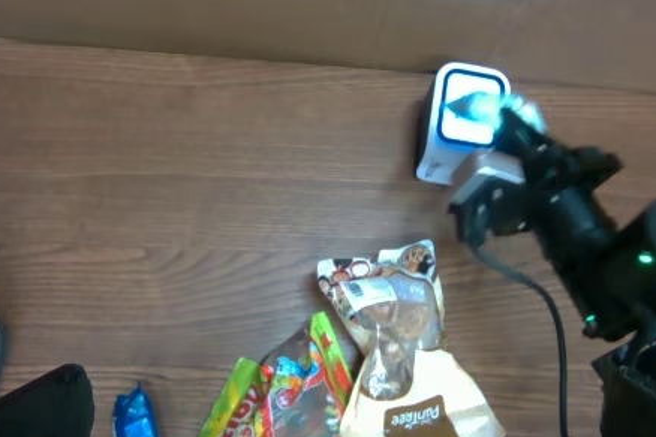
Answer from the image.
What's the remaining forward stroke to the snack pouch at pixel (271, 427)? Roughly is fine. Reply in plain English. Something like 243 mm.
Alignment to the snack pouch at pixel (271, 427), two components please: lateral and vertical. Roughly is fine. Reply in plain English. Move 65 mm to the left and 291 mm down.
